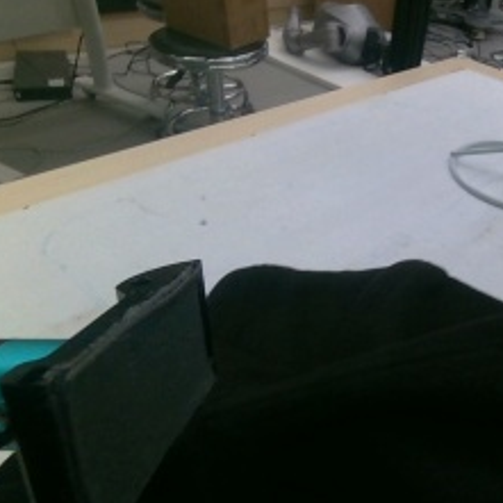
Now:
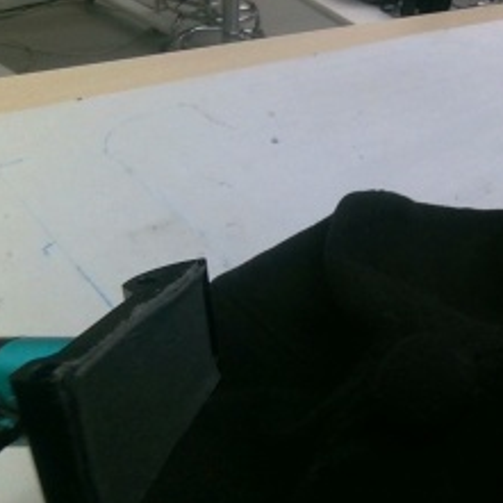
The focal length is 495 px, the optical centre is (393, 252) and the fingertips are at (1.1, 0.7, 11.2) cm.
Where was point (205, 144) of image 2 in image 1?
[138, 234]
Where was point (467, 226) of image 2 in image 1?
[336, 288]
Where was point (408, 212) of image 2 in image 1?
[284, 281]
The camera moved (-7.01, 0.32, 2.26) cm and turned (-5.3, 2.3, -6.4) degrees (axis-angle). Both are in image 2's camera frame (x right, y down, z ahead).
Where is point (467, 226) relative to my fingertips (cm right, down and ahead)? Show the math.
Match in image 1: (336, 288)
Lens distortion: small
Corrected for the turn = (336, 288) rotated by (5.3, -2.3, 6.4) degrees = (315, 235)
Disparity in x = 315 - 467 = -152 px
Pixels from centre = 315 - 393 = -78 px
Depth = (focal length × move right - pixels from centre × move ahead) / disparity = (495 × (-7.01) - (-78) × 2.26) / (-152) = (-3469.95 - (-176.28)) / (-152) = -3293.67 / (-152) = 21.7 cm
Right of the camera = (x - centre x) × depth / focal length = (467 - 393) × 21.7 / 495 = 3.2 cm
Down from the camera = (y - centre y) × depth / focal length = (226 - 252) × 21.7 / 495 = -1.1 cm
Offset = (right, down, depth) - fingertips = (3.2, -1.1, 21.7) - (1.1, 0.7, 11.2) = (2.1, -1.8, 10.5) cm
Is that point where the fingertips would close? no
